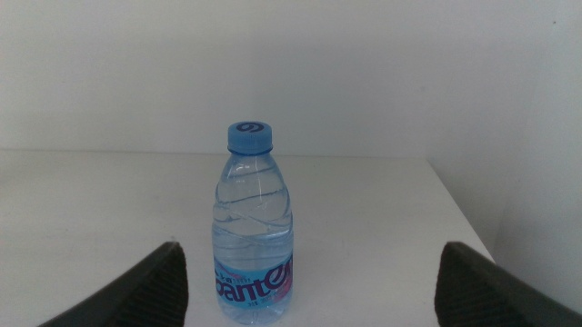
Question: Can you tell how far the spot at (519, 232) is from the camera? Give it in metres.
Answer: Its depth is about 0.640m.

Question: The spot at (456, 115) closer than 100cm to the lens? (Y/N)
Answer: Y.

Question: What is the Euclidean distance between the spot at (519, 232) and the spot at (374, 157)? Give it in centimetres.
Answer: approx 24.9cm

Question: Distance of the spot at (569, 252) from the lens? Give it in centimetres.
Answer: The camera is 51.0cm from the spot at (569, 252).

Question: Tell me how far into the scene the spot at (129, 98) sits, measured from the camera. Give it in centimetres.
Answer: Estimated at 62.7cm.

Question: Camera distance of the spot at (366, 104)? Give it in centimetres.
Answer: That's 62.9cm.

